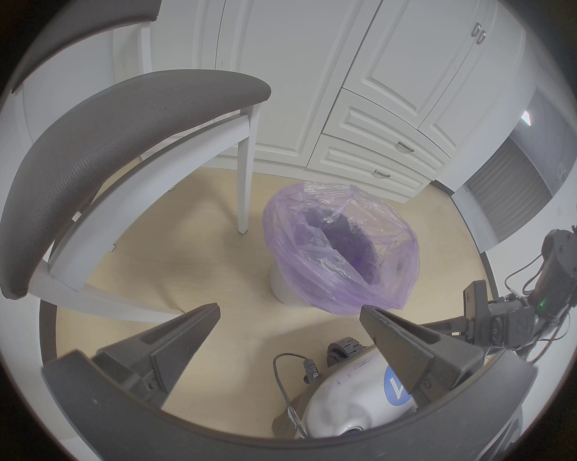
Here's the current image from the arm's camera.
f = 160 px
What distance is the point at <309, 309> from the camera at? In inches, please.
17.8in
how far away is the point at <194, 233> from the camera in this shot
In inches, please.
18.8in
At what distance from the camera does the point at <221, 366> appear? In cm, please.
30.9cm
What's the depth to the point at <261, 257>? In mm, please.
501mm
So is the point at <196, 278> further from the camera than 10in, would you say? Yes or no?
Yes
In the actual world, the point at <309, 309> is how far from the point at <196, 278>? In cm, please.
35.6cm
